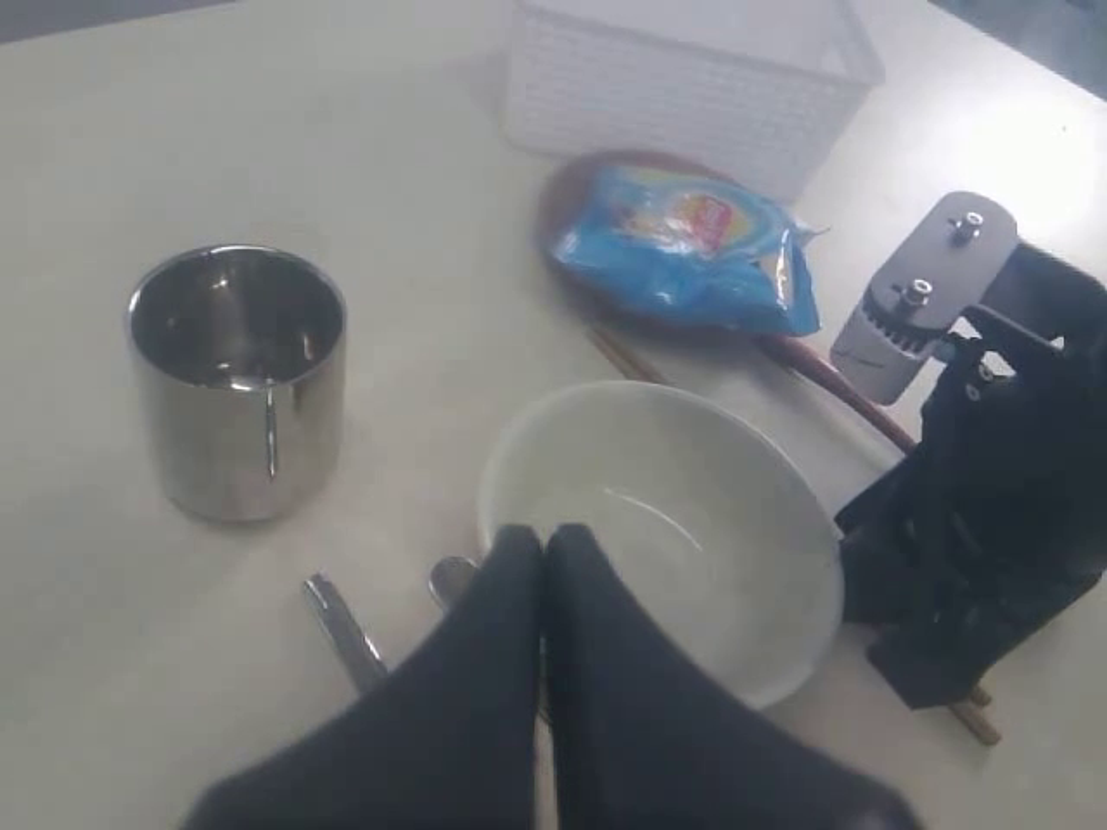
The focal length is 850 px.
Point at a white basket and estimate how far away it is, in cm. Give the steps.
Position in the image: (744, 87)
Edge pixels: (507, 101), (862, 101)
Span in pixels = 862 − 507 = 355 px
Actual span ≈ 21.3 cm
Distance = focal length × actual span ÷ span in pixels = 850 × 21.3 ÷ 355 = 51.0 cm
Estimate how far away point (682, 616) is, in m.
0.341
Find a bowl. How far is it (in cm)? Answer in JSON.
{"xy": [713, 528], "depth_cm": 36.3}
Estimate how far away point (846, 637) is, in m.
0.361
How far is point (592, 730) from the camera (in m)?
0.066
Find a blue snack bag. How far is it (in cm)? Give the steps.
Position in the image: (685, 249)
Edge pixels: (566, 230), (807, 269)
Span in pixels = √((807 − 566)² + (269 − 230)²) = 244 px
Actual span ≈ 12.4 cm
Distance = focal length × actual span ÷ span in pixels = 850 × 12.4 ÷ 244 = 43.2 cm
